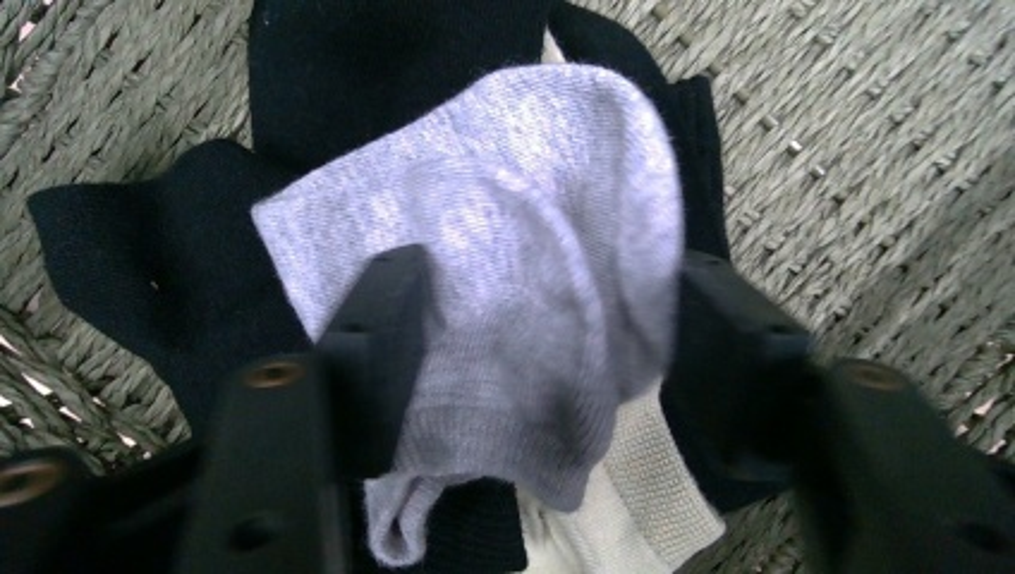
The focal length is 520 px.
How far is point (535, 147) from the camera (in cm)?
9.5
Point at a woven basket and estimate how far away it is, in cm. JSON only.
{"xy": [865, 87], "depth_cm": 13.9}
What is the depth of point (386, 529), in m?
0.095
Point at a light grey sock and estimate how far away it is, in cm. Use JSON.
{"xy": [523, 182], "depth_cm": 9.2}
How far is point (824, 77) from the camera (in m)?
0.139
